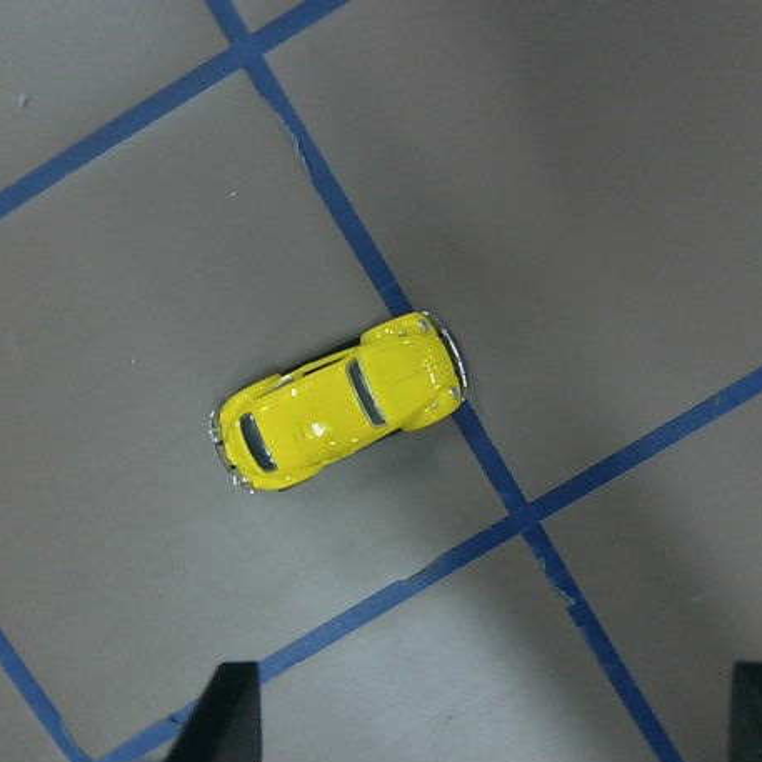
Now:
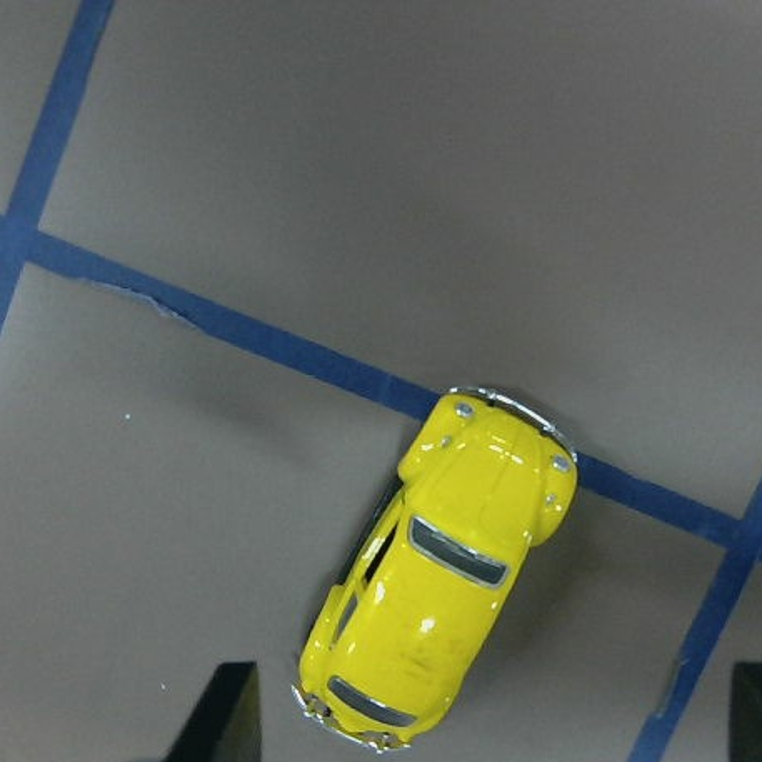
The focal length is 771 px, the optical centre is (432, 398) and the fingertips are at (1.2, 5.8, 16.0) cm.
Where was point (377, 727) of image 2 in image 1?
[247, 464]
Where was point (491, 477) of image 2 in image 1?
[411, 370]
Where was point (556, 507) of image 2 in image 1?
[433, 413]
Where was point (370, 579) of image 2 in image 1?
[305, 377]
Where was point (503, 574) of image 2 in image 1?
[381, 424]
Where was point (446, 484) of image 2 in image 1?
[385, 355]
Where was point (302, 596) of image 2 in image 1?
[250, 368]
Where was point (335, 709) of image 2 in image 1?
[230, 439]
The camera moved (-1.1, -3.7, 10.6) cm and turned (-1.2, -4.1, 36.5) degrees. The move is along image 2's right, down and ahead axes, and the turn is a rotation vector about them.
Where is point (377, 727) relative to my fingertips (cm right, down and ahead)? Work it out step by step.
Match in image 1: (247, 464)
Lens distortion: small
With the camera's turn undone = (247, 464) rotated by (1.2, 4.1, -36.5) degrees = (370, 527)
Shift in y = 527 − 727 = -200 px
Pixels from centre = 527 − 398 = 129 px
Depth = (focal length × move down − pixels from centre × move ahead) / shift = (771 × (-3.7) − 129 × 10.6) / (-200) = (-2852.7 − 1367.4) / (-200) = -4220.1 / (-200) = 21.1 cm
Right of the camera = (x − centre x) × depth / focal length = (377 − 432) × 21.1 / 771 = -1.5 cm
Down from the camera = (y − centre y) × depth / focal length = (727 − 398) × 21.1 / 771 = 9.0 cm
From the fingertips = (right, down, depth) − fingertips = (-1.5, 9.0, 21.1) − (1.2, 5.8, 16.0) = (-2.7, 3.2, 5.1) cm
Between the fingers? no
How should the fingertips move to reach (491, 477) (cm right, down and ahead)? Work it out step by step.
Match in image 1: (411, 370)
Lens distortion: small
With the camera's turn undone = (411, 370) rotated by (1.2, 4.1, -36.5) degrees = (445, 356)
Shift in y = 356 − 477 = -121 px
Pixels from centre = 356 − 398 = -42 px
Depth = (focal length × move down − pixels from centre × move ahead) / shift = (771 × (-3.7) − (-42) × 10.6) / (-121) = (-2852.7 − (-445.2)) / (-121) = -2407.5 / (-121) = 19.9 cm
Right of the camera = (x − centre x) × depth / focal length = (491 − 432) × 19.9 / 771 = 1.5 cm
Down from the camera = (y − centre y) × depth / focal length = (477 − 398) × 19.9 / 771 = 2.0 cm
From the fingertips = (right, down, depth) − fingertips = (1.5, 2.0, 19.9) − (1.2, 5.8, 16.0) = (0.3, -3.8, 3.9) cm
Between the fingers? no
